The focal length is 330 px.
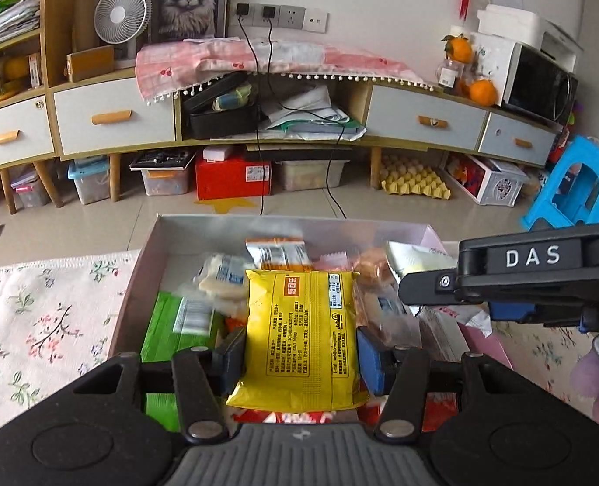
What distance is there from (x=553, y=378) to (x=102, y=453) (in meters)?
0.330

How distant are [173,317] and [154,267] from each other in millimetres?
77

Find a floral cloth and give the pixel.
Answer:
[19,311]

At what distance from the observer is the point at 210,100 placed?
2.536 feet

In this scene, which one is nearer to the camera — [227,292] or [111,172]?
[227,292]

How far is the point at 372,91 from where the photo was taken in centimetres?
86.1

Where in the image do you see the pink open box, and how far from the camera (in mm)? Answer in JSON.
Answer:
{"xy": [141, 276], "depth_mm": 208}

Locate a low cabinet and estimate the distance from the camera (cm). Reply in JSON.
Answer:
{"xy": [116, 119], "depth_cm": 73.6}

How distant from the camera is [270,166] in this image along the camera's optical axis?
95.8 cm

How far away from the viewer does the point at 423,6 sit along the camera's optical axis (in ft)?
3.039

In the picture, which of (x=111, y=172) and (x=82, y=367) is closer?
(x=82, y=367)

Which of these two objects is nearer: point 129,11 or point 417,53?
point 129,11

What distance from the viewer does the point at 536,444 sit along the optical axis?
0.043 metres

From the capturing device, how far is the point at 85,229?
0.813 meters

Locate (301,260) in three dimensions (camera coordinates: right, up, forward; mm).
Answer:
(1, -14, 248)

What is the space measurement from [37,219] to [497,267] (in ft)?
3.899

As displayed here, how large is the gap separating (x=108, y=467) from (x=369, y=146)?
1122mm

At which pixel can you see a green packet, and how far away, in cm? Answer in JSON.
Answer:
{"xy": [181, 324], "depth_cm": 17.4}

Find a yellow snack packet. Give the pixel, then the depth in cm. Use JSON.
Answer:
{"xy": [301, 332], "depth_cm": 13.9}

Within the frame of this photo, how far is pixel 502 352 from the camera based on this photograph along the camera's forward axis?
18.5 centimetres

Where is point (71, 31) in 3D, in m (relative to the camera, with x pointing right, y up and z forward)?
(-0.689, 0.657, 0.642)

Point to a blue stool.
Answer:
(583,193)

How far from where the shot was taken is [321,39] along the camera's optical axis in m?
0.981
